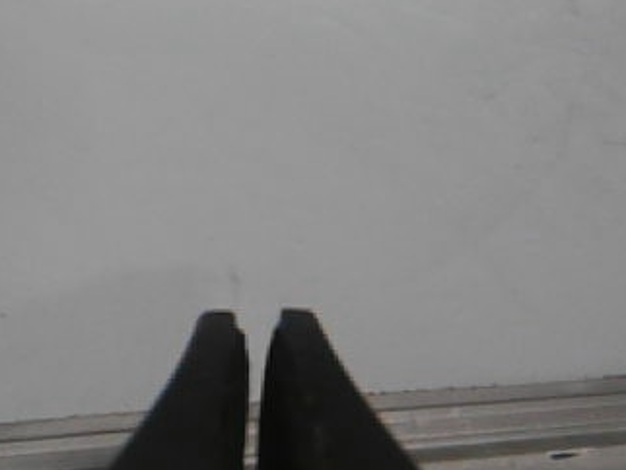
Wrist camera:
[request] I'm wondering how far the surface at 615,164 is from the surface at 597,2. Answer in a sentence.
[reply] Measured in 3D, the distance from the surface at 597,2 to the surface at 615,164 is 1.3 inches.
[request] Please identify which of the surface at 191,300 and the surface at 172,422 is nearest the camera. Answer in a sentence.
[reply] From the camera's viewpoint, the closer of the surface at 191,300 and the surface at 172,422 is the surface at 172,422.
[request] Would you say the surface at 84,101 is behind the surface at 558,6, depth-wise, from the camera's view? Return a boolean.
[reply] false
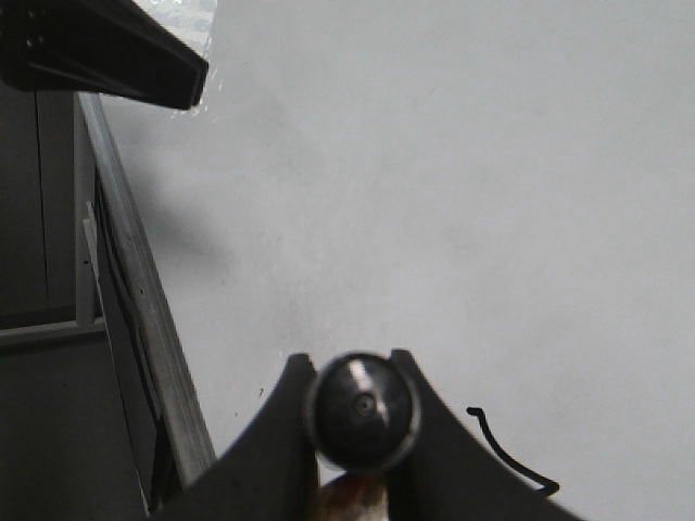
[request] I'm wondering how far the surface at 122,447 is from the surface at 110,211. Answer in a sentence.
[reply] Measured in 3D, the distance from the surface at 110,211 to the surface at 122,447 is 32.5 inches.
[request] Please identify which of the surface at 455,288 and the surface at 110,211 is nearest the camera. Answer in a sentence.
[reply] From the camera's viewpoint, the closer of the surface at 455,288 and the surface at 110,211 is the surface at 455,288.
[request] Would you say the surface at 591,123 is behind the surface at 261,433, depth-wise, from the camera's view? Return a boolean.
[reply] true
